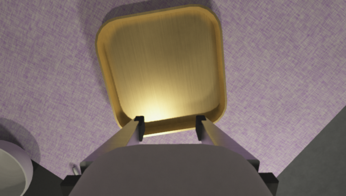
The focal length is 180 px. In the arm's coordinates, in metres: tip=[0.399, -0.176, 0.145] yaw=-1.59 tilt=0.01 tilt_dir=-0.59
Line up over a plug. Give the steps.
Plug: pixel (75, 170)
Spot straight below the gripper: (169, 78)
Offset right in the picture ≈ -0.191 m
Offset up in the picture ≈ -0.187 m
Picture right, in the arm's axes = (cos(yaw), sin(yaw)) = (cos(-1.59), sin(-1.59)) = (-0.019, -1.000)
Picture up, in the arm's axes = (-sin(yaw), cos(yaw)) = (1.000, -0.019)
Move = offset right · picture right + offset up · picture up = -0.191 · (-0.019, -1.000) + (-0.187) · (1.000, -0.019) = (-0.183, 0.195) m
New position = tip + move = (0.399, -0.176) + (-0.183, 0.195) = (0.216, 0.019) m
Distance to move = √((-0.183)² + 0.195²) = 0.267 m
Already lined up (within 0.02 m)? 0.267 ≥ 0.02, so no
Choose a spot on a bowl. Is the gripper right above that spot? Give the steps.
Bowl: pixel (13, 170)
Spot straight below the gripper: (169, 78)
Offset right in the picture ≈ -0.318 m
Offset up in the picture ≈ -0.188 m
Picture right, in the arm's axes = (cos(yaw), sin(yaw)) = (cos(-1.59), sin(-1.59)) = (-0.019, -1.000)
Picture up, in the arm's axes = (-sin(yaw), cos(yaw)) = (1.000, -0.019)
Move = offset right · picture right + offset up · picture up = -0.318 · (-0.019, -1.000) + (-0.188) · (1.000, -0.019) = (-0.182, 0.322) m
New position = tip + move = (0.399, -0.176) + (-0.182, 0.322) = (0.217, 0.146) m
Distance to move = √((-0.182)² + 0.322²) = 0.370 m
Lined up (within 0.02 m)? 0.370 ≥ 0.02, so no
